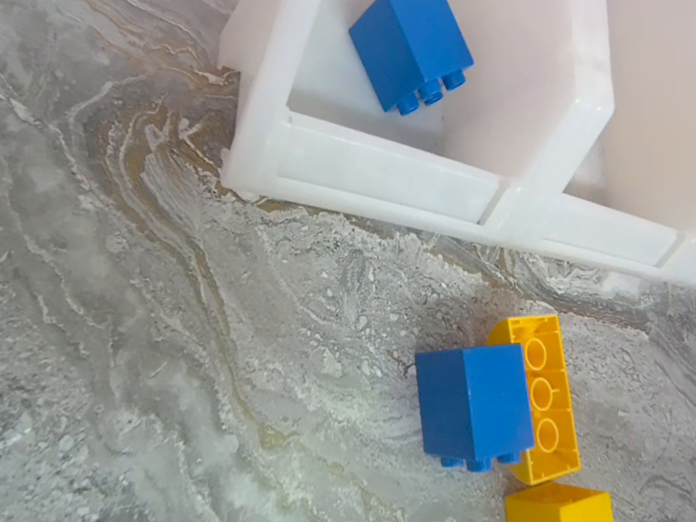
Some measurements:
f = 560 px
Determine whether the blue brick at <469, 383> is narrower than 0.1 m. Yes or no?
Yes
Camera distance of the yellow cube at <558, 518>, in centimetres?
22.2 cm.
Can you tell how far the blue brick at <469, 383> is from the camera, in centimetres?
21.0 cm.
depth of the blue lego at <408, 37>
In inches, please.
The blue lego at <408, 37> sits about 8.9 in away.
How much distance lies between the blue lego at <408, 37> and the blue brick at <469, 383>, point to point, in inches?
5.1 in
